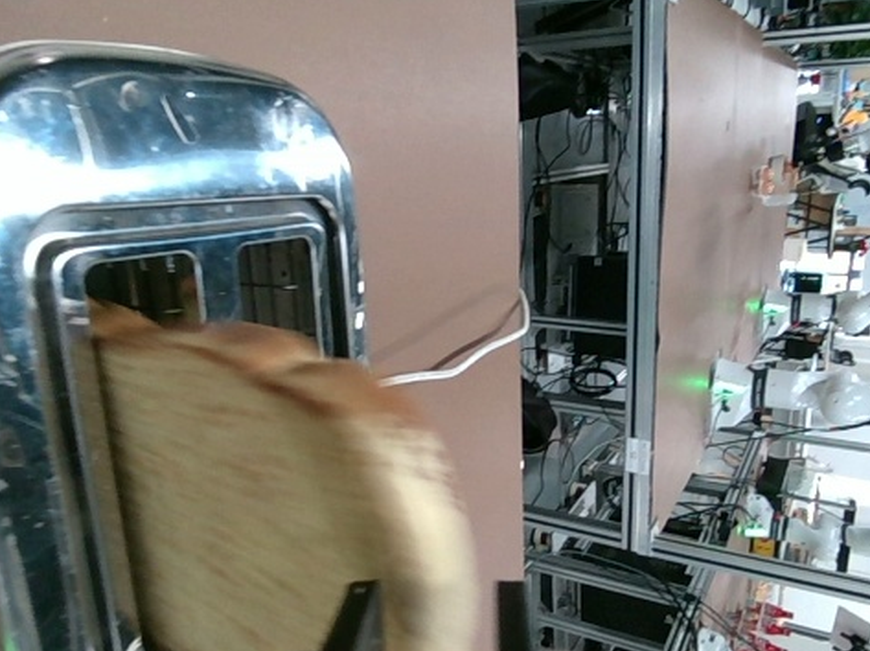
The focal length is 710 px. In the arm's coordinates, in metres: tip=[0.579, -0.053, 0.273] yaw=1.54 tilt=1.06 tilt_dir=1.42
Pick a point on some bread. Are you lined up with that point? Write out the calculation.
Bread: pixel (284, 480)
Going straight down, the gripper lands at: (318, 579)
Gap right in the image: about -0.002 m
Gap up in the image: about 0.026 m
Image right, in the arm's axes = (cos(yaw), sin(yaw)) = (cos(1.54), sin(1.54)) = (0.031, 1.000)
Image up, in the arm's axes = (-sin(yaw), cos(yaw)) = (-1.000, 0.031)
Move = gap right * image right + gap up * image up = -0.002 * (0.031, 1.000) + 0.026 * (-1.000, 0.031) = (-0.026, -0.001) m
Target = tip + move = (0.579, -0.053) + (-0.026, -0.001) = (0.553, -0.054) m
Distance to move = sqrt((-0.026)^2 + (-0.001)^2) = 0.026 m
Lined up (within 0.02 m)? 0.026 >= 0.02, so no
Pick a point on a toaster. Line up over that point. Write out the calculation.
Toaster: pixel (173, 186)
Going straight down, the gripper lands at: (318, 579)
Gap right in the image: about 0.016 m, ignoring height (the point only appears left of the landing spot because of the viewpoint)
Gap up in the image: about 0.099 m
Image right, in the arm's axes = (cos(yaw), sin(yaw)) = (cos(1.54), sin(1.54)) = (0.031, 1.000)
Image up, in the arm's axes = (-sin(yaw), cos(yaw)) = (-1.000, 0.031)
Move = gap right * image right + gap up * image up = 0.016 * (0.031, 1.000) + 0.099 * (-1.000, 0.031) = (-0.099, 0.019) m
Target = tip + move = (0.579, -0.053) + (-0.099, 0.019) = (0.480, -0.034) m
Distance to move = sqrt((-0.099)^2 + 0.019^2) = 0.101 m
Lined up to begin with (within 0.02 m)? 0.101 >= 0.02, so no
